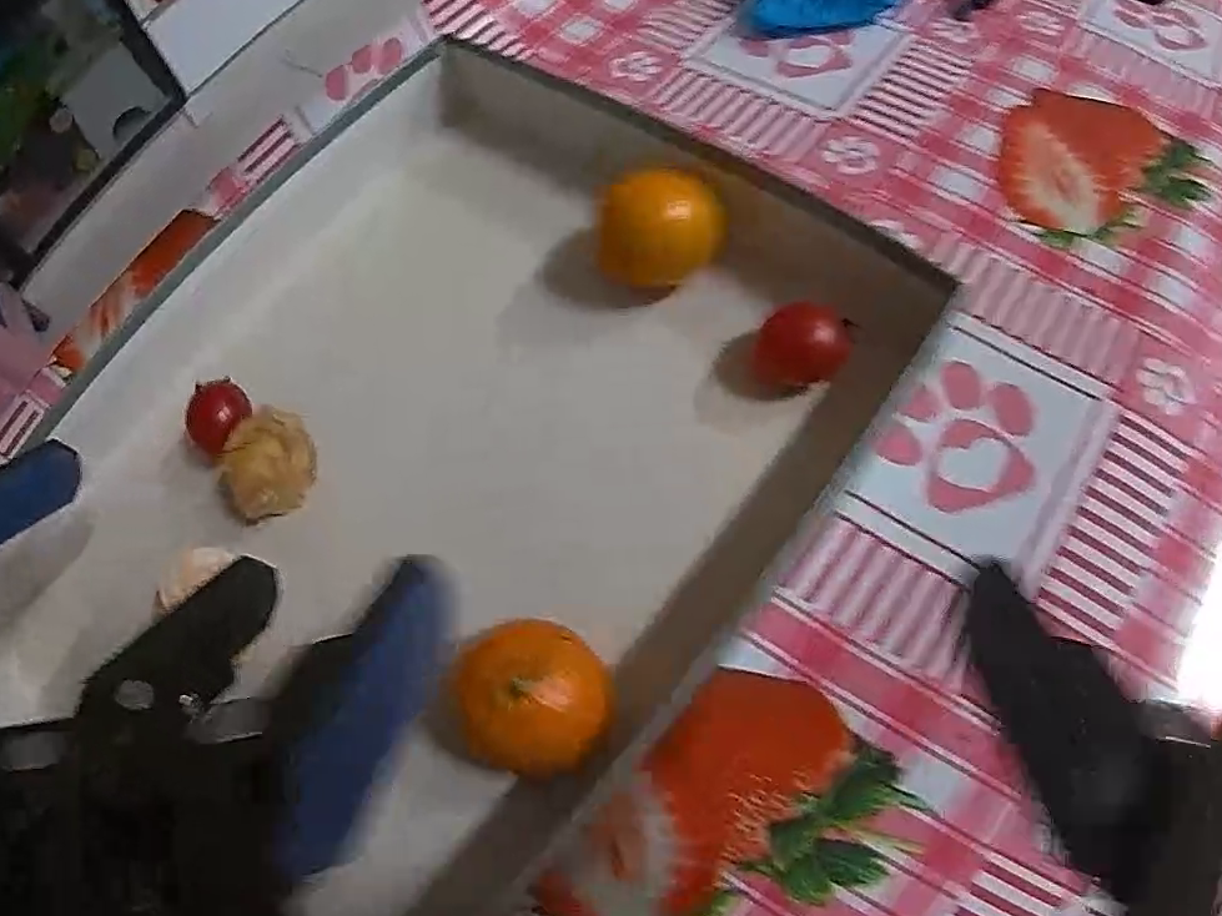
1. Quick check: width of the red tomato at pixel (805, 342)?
Around 25 mm across.
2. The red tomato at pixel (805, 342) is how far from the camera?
The depth is 196 mm.
